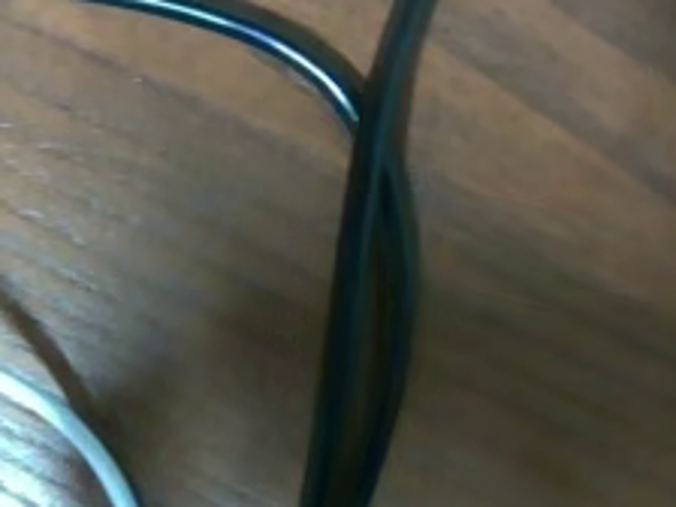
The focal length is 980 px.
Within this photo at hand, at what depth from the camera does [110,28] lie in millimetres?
143

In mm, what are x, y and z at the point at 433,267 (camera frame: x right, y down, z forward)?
(13, 2, 141)

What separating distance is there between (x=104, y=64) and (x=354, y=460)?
0.221 ft

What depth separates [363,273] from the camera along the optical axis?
141 millimetres

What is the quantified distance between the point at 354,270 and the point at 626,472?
0.048m

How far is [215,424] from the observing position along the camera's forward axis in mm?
138

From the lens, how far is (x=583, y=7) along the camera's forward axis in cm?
14.5

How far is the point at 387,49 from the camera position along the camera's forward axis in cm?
13.9

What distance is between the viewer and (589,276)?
5.59 inches

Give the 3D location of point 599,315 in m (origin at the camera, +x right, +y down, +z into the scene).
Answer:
(0.036, 0.009, 0.141)

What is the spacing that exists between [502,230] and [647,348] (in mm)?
26

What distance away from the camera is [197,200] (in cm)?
14.1

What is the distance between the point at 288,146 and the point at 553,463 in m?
0.059

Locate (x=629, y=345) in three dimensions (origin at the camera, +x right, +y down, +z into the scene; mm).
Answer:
(41, 13, 141)

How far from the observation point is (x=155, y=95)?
0.466 feet

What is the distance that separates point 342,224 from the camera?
14.1 centimetres

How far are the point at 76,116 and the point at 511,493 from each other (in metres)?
0.082

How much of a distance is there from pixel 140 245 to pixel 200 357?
0.060 ft
